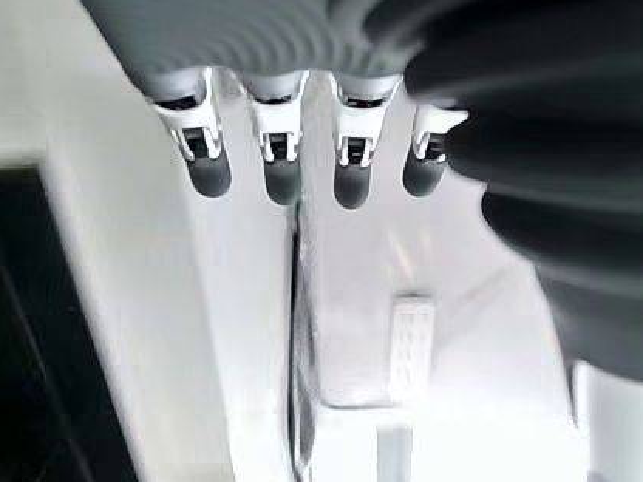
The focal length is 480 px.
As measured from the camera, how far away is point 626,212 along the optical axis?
61mm

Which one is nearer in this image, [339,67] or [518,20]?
[518,20]

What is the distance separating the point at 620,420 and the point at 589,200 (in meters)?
0.050

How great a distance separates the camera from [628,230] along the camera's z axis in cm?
6.1

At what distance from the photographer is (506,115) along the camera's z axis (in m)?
0.065

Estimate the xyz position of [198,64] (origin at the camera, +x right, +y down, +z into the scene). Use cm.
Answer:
(-2.2, -3.2, 9.0)

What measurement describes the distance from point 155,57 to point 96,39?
0.522ft

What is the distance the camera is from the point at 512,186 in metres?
0.068

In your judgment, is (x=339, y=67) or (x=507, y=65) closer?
(x=507, y=65)

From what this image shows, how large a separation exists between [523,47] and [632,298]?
0.127 ft

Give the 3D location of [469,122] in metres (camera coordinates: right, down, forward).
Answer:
(0.022, -0.017, 0.071)

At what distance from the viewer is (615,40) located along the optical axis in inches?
1.91

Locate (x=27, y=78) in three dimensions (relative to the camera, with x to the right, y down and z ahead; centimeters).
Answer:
(-13.4, -7.4, 23.6)

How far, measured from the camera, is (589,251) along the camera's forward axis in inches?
2.54

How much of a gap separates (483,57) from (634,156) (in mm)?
21

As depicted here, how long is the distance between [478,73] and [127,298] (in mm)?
255

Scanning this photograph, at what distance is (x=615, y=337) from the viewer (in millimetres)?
73

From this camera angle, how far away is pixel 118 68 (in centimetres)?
22.7

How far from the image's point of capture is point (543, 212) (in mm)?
69

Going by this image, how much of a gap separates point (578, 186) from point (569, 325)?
0.029 meters
